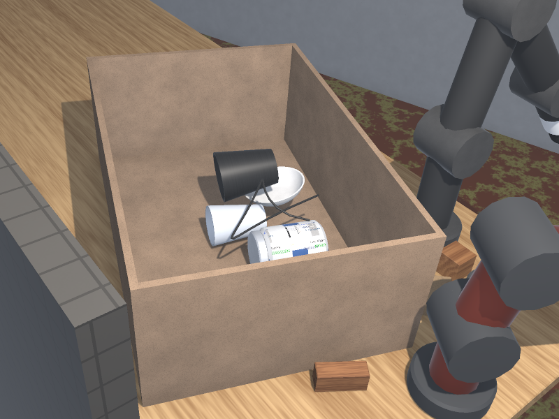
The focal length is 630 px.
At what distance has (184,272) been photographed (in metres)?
1.032

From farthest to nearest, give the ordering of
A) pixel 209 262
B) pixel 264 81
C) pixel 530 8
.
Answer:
pixel 264 81 > pixel 209 262 > pixel 530 8

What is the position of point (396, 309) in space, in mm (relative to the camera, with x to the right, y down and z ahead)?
(162, 138, 874)

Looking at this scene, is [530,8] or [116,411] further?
[530,8]

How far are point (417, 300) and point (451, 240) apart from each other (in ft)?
0.859

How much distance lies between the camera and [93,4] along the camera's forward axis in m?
1.902

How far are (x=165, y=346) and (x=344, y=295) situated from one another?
23.7 cm

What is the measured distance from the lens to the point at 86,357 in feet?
0.760

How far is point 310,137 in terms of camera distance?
1.213 metres

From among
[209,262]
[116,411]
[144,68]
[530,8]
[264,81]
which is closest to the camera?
[116,411]

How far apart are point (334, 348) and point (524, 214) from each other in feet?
1.060

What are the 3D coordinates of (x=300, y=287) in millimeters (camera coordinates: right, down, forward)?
(26, 97, 783)

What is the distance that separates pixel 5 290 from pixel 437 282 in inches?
31.84

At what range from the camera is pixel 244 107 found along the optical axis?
1.293m

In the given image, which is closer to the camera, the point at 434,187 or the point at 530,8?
the point at 530,8

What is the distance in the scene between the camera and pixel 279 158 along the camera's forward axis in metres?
1.315

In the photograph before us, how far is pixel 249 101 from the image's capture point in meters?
1.288

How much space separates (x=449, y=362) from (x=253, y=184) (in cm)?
46.4

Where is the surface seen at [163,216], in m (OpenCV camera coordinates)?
(-0.209, 0.012, 1.140)

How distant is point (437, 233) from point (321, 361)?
0.813ft

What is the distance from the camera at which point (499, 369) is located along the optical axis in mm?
791

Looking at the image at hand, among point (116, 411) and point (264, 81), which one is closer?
point (116, 411)

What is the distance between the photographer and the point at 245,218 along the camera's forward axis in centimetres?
106.3
